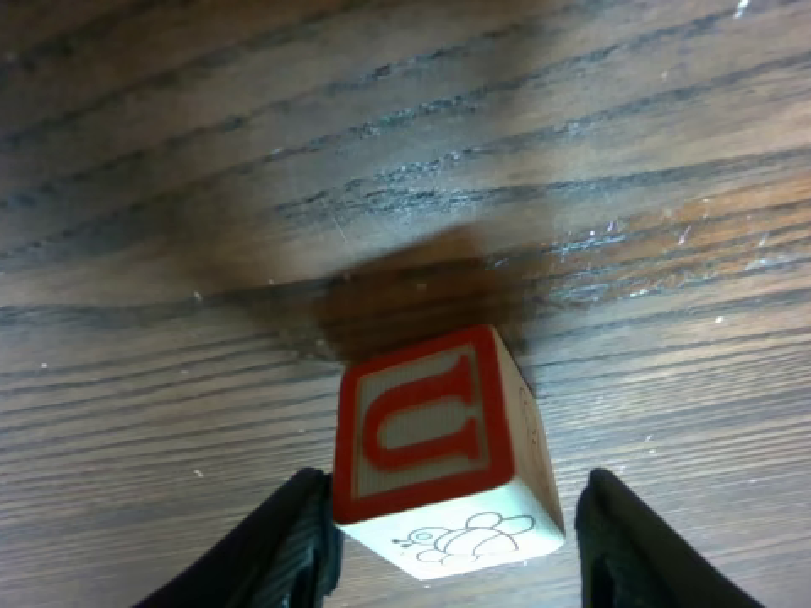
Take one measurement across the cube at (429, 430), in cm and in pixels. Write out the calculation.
Real size ≈ 4.0 cm
Opposite edges: (412, 347), (459, 571)
Apparent size = √((459 - 412)² + (571 - 347)²) = 229 px
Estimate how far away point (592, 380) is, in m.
0.11
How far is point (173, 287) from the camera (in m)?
0.09
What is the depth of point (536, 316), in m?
0.10
